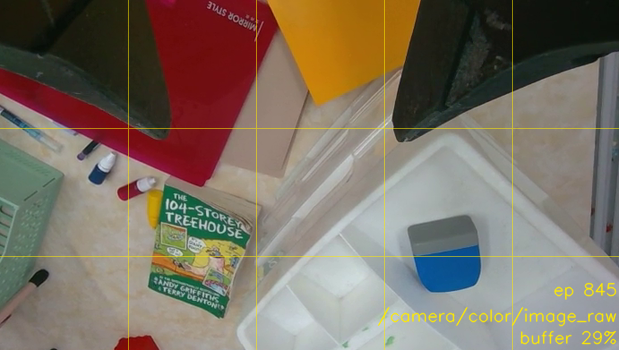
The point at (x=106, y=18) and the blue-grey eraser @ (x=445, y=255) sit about 0.246 metres from each other.
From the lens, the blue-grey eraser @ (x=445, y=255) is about 0.269 metres away.
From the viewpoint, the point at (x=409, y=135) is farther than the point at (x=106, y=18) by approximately 0.046 metres.
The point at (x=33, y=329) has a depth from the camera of 0.687 metres.
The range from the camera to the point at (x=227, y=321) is 0.636 metres.
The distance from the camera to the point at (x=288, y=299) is 0.320 metres.
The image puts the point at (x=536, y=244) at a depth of 0.279 metres.
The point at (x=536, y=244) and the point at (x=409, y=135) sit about 0.198 metres from each other.
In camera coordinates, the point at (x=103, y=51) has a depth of 0.091 metres.
